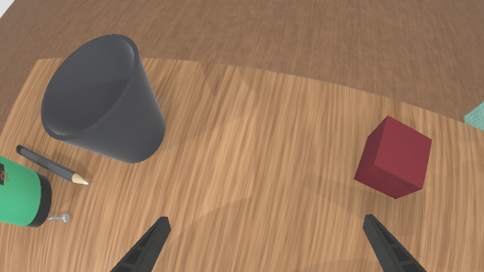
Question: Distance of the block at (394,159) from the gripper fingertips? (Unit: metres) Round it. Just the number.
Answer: 0.10

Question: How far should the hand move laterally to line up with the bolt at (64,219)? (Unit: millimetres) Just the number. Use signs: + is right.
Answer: -166

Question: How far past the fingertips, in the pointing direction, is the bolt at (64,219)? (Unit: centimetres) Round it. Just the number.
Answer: 5

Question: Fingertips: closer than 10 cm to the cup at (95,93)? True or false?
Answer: False

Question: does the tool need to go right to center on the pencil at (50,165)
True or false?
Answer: False

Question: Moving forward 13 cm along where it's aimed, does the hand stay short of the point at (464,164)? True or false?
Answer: False

